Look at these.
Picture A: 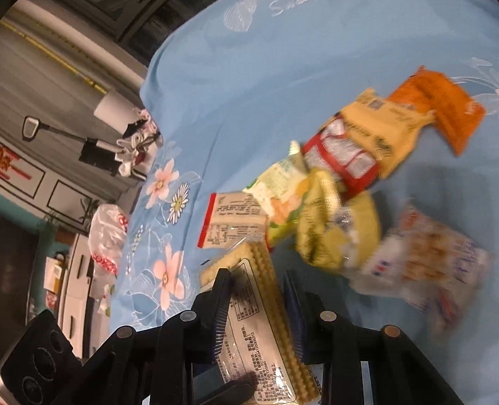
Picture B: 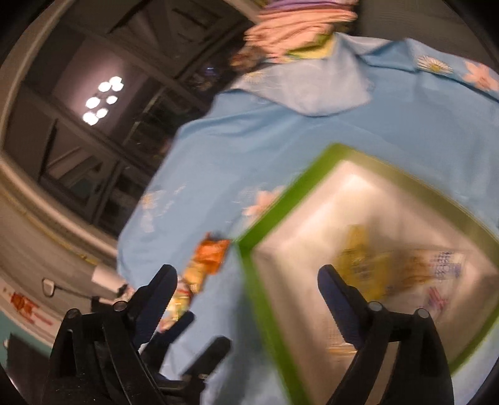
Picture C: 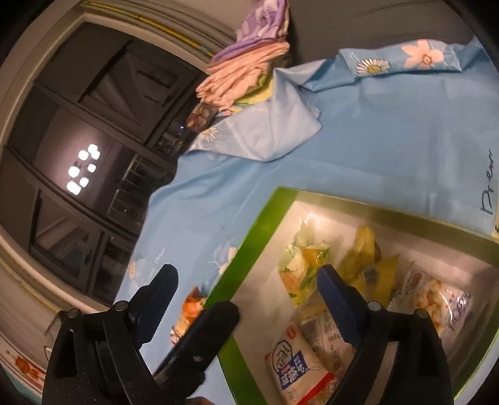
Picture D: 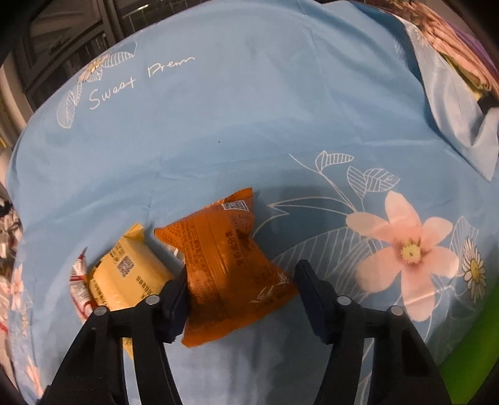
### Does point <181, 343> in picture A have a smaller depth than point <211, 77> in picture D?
Yes

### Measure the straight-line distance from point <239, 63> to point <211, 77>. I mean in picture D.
41 millimeters

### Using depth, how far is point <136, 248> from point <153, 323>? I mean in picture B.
730 millimeters

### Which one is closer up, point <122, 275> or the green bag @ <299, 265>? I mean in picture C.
The green bag @ <299, 265>

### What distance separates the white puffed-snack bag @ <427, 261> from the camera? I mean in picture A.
86 millimeters

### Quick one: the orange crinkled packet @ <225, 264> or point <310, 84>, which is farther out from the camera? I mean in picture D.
Point <310, 84>

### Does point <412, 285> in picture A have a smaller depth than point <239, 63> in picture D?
Yes

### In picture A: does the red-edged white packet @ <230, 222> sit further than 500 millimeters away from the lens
No

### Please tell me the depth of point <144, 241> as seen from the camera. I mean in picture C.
587 millimeters

